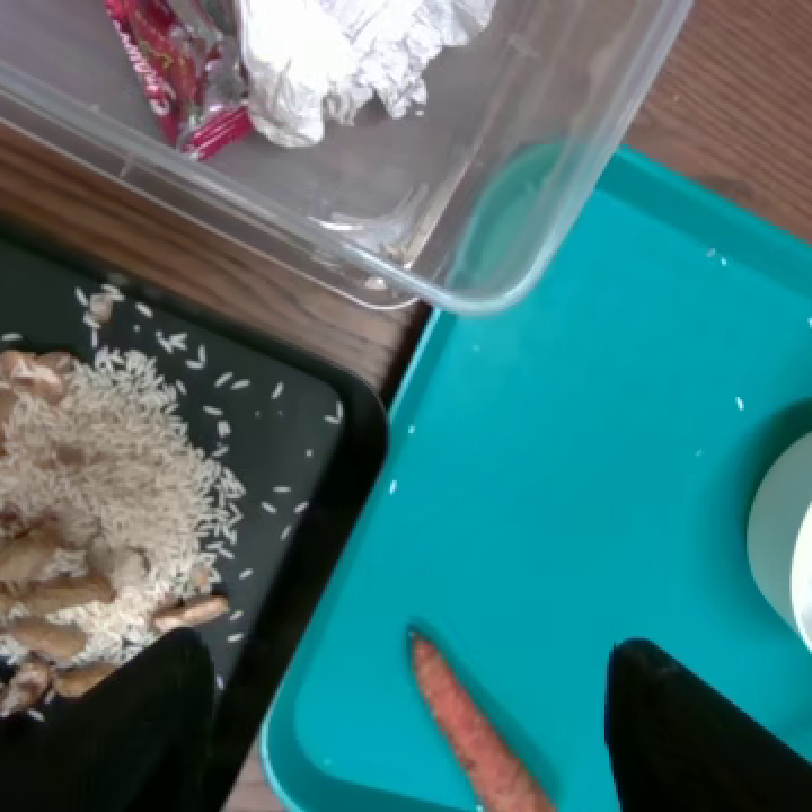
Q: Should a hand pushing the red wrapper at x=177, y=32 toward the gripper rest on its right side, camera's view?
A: No
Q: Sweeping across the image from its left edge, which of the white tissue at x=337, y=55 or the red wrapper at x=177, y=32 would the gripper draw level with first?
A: The red wrapper
